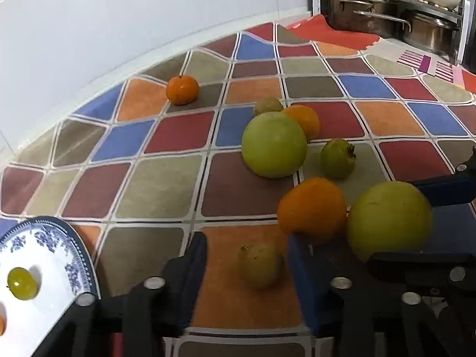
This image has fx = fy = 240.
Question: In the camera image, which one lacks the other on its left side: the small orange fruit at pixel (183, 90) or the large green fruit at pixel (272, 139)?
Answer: the small orange fruit

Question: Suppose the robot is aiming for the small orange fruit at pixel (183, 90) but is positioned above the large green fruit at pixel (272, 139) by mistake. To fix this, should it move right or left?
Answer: left

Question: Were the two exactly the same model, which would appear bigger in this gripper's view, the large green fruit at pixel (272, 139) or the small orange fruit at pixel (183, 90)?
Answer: the large green fruit

